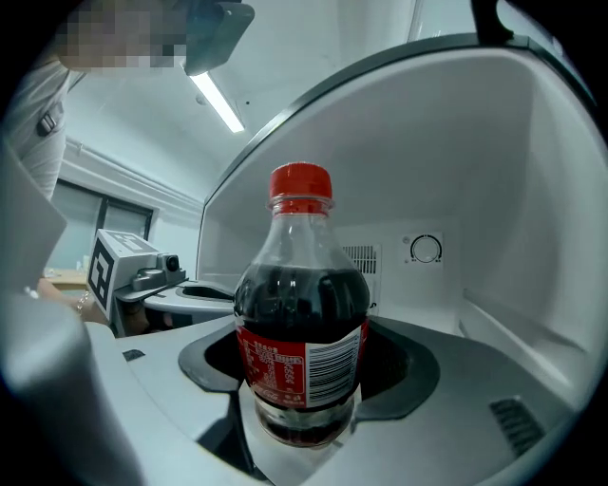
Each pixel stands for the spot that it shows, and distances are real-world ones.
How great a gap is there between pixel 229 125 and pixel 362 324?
2197 millimetres

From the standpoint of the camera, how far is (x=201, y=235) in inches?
9.01

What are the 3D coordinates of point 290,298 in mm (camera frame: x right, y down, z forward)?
(-7, 26, 63)

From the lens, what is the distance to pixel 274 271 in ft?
0.23

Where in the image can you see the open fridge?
[494, 172]

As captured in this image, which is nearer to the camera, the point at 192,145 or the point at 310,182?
the point at 310,182

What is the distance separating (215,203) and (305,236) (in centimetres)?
19.3

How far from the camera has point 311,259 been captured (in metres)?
0.07

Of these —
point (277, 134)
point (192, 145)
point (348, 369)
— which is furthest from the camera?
point (192, 145)

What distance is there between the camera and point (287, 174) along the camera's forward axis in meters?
0.08

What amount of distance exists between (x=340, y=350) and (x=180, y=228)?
2.99 meters

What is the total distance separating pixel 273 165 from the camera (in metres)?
0.12

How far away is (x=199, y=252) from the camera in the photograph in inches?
9.00

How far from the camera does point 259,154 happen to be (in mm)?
106

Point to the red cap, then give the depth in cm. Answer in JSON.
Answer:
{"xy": [301, 185], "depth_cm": 7.7}

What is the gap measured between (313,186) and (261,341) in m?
0.09

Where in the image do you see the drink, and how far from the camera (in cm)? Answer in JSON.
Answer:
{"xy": [302, 324], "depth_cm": 6.1}

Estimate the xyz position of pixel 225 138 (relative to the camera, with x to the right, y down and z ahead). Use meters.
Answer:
(-1.412, -1.840, 2.041)

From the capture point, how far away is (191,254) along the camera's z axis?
228.9 centimetres

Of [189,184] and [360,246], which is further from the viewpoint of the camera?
[189,184]
